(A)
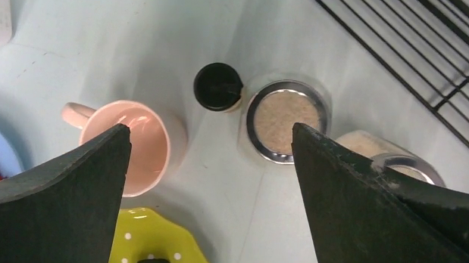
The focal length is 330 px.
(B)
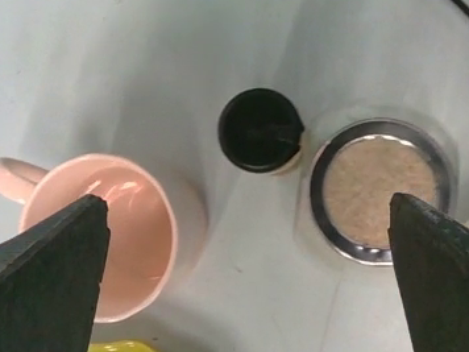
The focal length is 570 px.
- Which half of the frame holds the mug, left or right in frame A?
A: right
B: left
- B
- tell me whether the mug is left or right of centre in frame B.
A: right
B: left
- B
